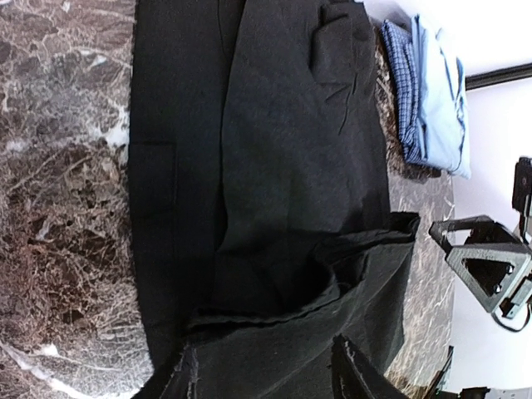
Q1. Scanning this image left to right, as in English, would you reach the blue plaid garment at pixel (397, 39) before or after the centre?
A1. after

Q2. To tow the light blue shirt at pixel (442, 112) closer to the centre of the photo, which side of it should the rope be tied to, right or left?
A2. left

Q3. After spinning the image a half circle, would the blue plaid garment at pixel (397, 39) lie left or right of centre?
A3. left

